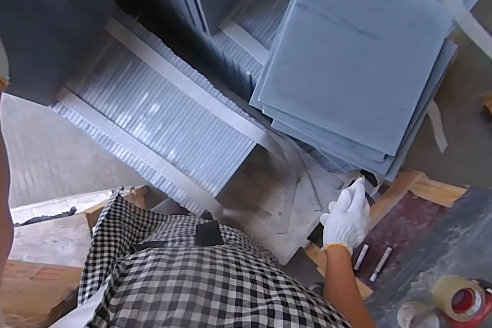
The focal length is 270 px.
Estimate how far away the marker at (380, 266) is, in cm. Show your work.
Edges: (391, 247), (371, 281)
Real size parallel to the image plane ≈ 15.1 cm
Apparent size = √((391 − 371)² + (281 − 247)²) = 39 px
Depth = focal length × real size ÷ apparent size = 270 × 15.1 ÷ 39 = 104.5 cm
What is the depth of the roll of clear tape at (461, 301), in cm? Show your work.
Edges: (432, 298), (485, 298)
Real size parallel to the image plane ≈ 13.8 cm
Apparent size = 485 − 432 = 53 px
Depth = focal length × real size ÷ apparent size = 270 × 13.8 ÷ 53 = 70.3 cm
